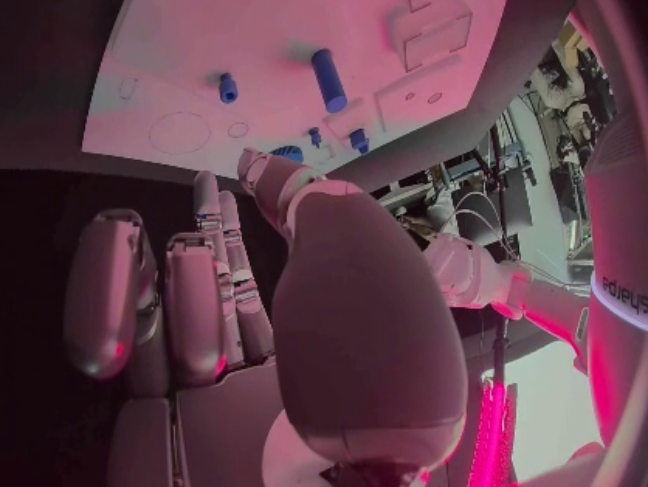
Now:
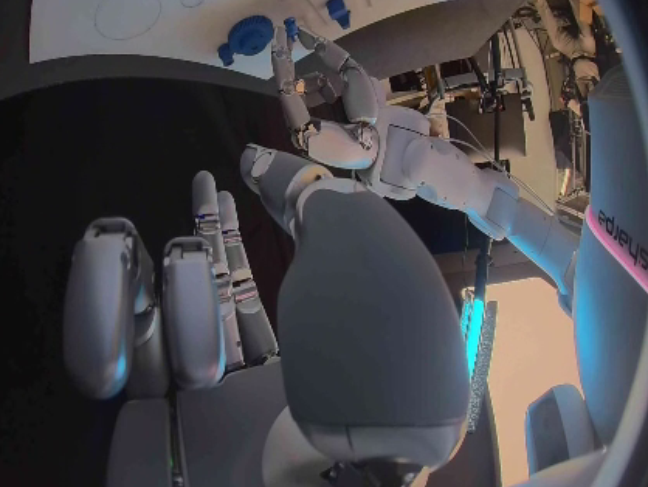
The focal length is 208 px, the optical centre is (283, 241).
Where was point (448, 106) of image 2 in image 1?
[454, 194]
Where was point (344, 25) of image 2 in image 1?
[364, 153]
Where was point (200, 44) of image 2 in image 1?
[239, 165]
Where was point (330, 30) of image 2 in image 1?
[351, 154]
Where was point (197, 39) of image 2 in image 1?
[237, 162]
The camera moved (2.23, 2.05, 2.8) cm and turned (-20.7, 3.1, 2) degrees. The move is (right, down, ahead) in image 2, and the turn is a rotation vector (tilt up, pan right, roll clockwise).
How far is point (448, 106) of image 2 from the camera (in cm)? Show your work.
In image 1: (454, 194)
Lens distortion: too large to triangulate
Depth ≈ 99.4 cm
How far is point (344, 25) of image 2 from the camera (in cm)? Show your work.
In image 1: (364, 153)
Lens distortion: too large to triangulate
Depth ≈ 21.2 cm
